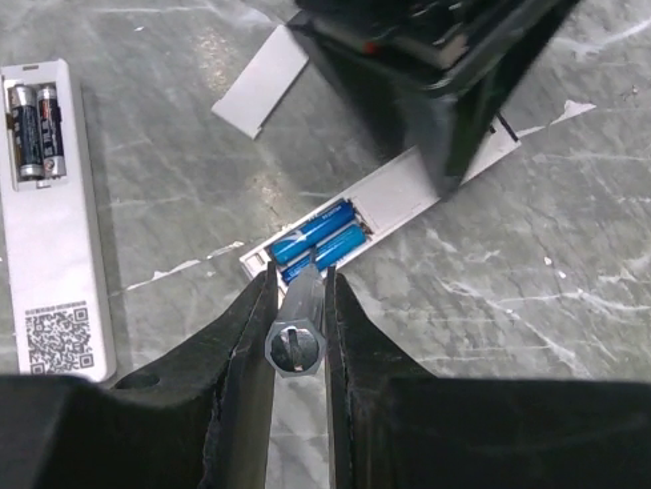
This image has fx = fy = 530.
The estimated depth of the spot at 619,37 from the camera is 12.2 inches.
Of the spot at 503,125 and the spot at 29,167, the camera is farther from the spot at 503,125.
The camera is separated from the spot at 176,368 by 3.2 inches.
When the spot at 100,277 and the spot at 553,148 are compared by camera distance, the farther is the spot at 553,148.
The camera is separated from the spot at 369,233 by 10.0 inches.
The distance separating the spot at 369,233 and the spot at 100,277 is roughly 4.9 inches.
